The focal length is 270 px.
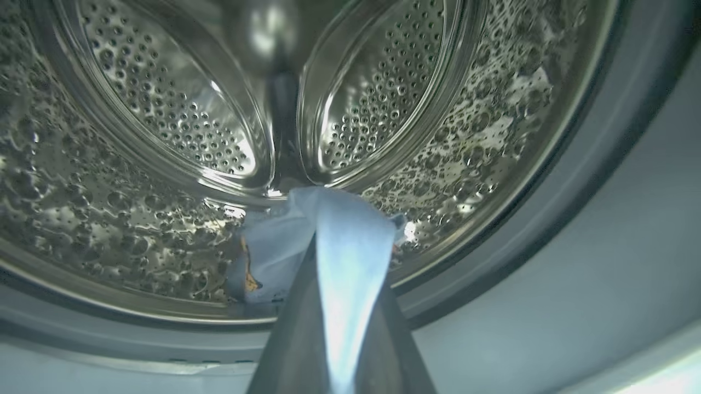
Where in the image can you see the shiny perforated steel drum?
(164, 109)

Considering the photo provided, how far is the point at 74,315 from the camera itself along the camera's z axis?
0.149 m

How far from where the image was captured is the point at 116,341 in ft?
0.505

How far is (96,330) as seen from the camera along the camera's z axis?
0.498 ft

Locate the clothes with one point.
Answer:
[350,247]

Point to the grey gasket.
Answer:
(574, 180)
